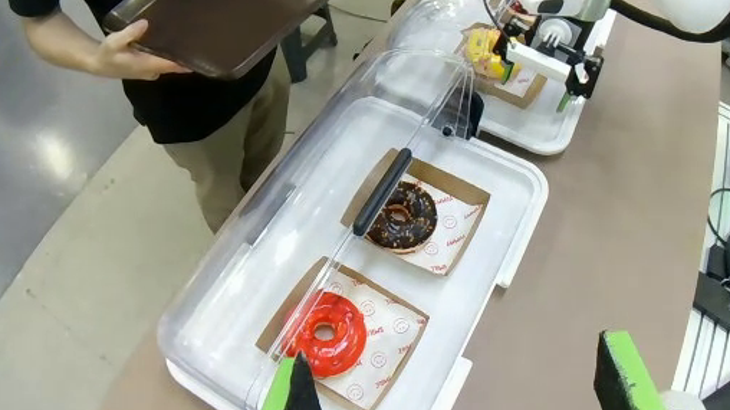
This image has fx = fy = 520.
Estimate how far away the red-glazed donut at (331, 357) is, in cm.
57.4
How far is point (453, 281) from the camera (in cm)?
63.7
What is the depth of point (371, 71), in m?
0.789
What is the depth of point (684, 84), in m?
0.969
